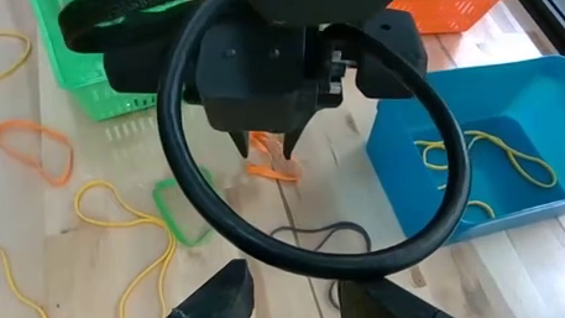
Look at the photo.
(1) Distance and direction, both horizontal and vertical, from the gripper's aim to the green basket seen at (111, 102)?
a: right: 12.8 centimetres / down: 2.5 centimetres b: left: 12.8 centimetres / up: 2.5 centimetres c: left: 12.8 centimetres / down: 2.5 centimetres d: right: 12.8 centimetres / up: 2.5 centimetres
Solution: b
(2) The blue basket seen at (532, 102): left or right of the hand?
a: right b: left
Solution: a
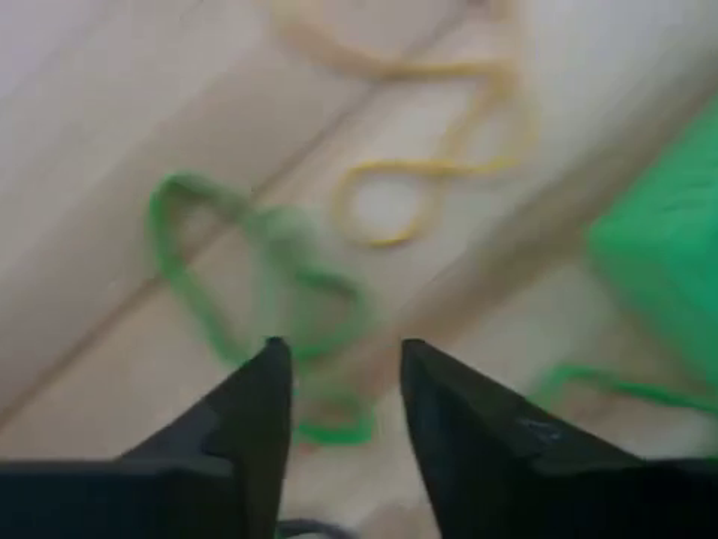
(3) Distance and direction, both horizontal and vertical, from the gripper's aim to the green basket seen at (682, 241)?
a: left: 6.3 centimetres / up: 3.0 centimetres b: left: 6.3 centimetres / down: 3.0 centimetres c: right: 6.3 centimetres / down: 3.0 centimetres d: right: 6.3 centimetres / up: 3.0 centimetres
Solution: d
